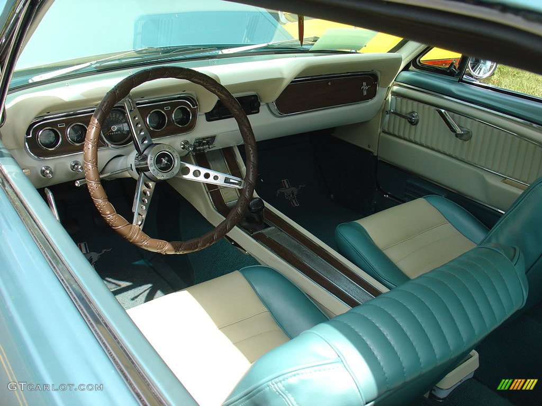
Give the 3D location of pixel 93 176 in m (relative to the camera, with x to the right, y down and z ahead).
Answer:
(-0.53, -0.08, 1.42)

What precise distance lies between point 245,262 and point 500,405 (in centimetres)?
126

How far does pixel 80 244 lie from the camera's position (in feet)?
7.68

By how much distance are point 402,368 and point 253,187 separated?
44.6 inches

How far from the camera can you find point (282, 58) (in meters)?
2.19

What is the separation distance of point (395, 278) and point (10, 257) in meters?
1.28

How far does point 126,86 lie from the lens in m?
1.42

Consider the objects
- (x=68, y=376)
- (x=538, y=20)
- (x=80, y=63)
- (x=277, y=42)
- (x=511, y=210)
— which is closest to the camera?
(x=538, y=20)

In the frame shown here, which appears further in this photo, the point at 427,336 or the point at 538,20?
the point at 427,336

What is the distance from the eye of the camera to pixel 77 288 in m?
0.71

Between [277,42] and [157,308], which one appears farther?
[277,42]

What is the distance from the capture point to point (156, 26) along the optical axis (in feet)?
6.33

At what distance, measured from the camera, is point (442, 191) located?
92.4 inches

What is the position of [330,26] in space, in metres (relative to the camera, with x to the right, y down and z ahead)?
(0.28, -0.83, 2.25)

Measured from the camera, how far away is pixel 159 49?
1952 mm

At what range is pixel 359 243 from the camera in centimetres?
184

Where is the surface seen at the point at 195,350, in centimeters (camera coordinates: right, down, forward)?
(-21, 41, 132)

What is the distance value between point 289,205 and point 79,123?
1.46 meters

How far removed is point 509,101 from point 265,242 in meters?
1.18

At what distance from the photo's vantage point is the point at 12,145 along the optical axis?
5.26 ft

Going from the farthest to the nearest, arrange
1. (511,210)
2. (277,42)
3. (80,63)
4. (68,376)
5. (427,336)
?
(277,42) > (80,63) > (511,210) > (427,336) > (68,376)

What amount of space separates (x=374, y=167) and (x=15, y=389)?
2.28 meters

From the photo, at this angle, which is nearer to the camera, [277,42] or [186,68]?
[186,68]
